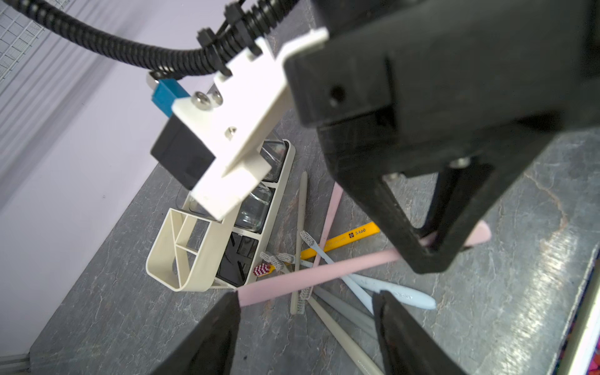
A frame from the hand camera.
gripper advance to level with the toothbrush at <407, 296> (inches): 3
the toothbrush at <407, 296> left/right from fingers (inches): 4 to the right
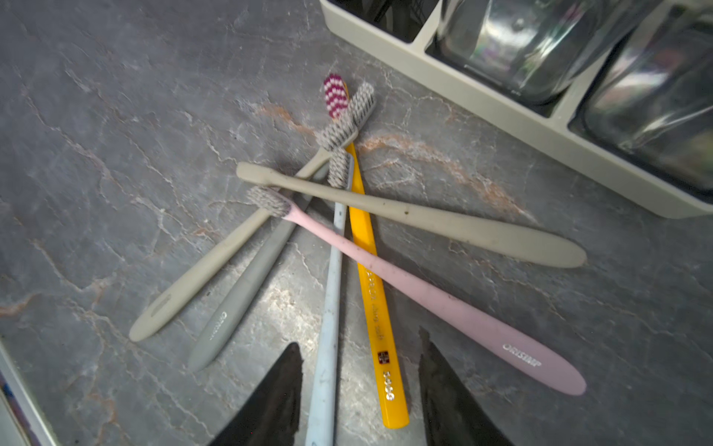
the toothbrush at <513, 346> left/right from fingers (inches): 3 to the right
